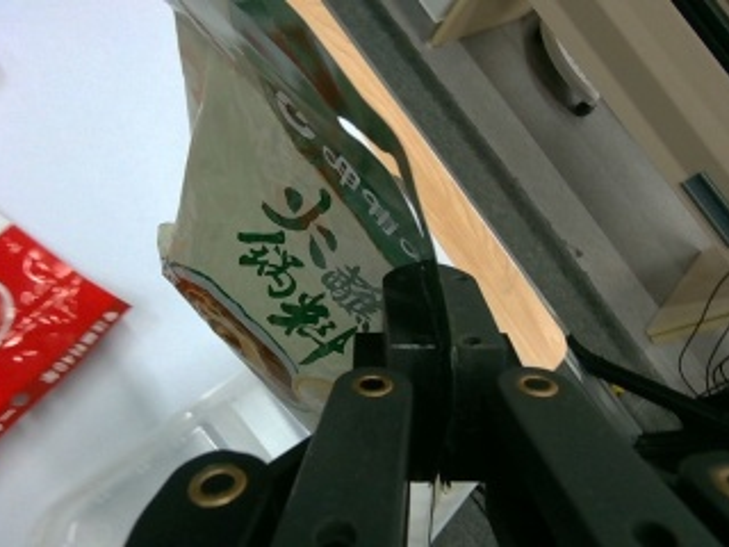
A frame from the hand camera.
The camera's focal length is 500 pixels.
- lens-to-point at (x=124, y=151) distance: 15.2 inches
- the point at (x=529, y=110) compared to the point at (x=322, y=513), nearer: the point at (x=322, y=513)
- the point at (x=447, y=142) depth estimate: 56.4 inches
- the point at (x=623, y=327) distance from viewpoint: 56.9 inches
